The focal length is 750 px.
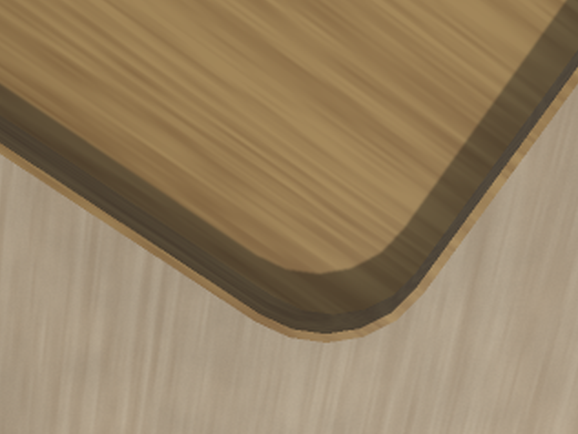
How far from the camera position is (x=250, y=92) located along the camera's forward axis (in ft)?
0.83

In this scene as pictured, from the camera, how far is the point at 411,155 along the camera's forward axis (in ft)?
0.81

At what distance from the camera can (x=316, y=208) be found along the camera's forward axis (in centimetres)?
25.7

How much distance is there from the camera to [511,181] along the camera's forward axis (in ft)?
0.81

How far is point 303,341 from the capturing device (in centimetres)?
26.8

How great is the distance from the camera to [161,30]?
0.839 feet

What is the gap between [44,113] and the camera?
26.7 cm

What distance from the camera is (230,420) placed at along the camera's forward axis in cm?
27.8

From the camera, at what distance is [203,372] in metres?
0.28
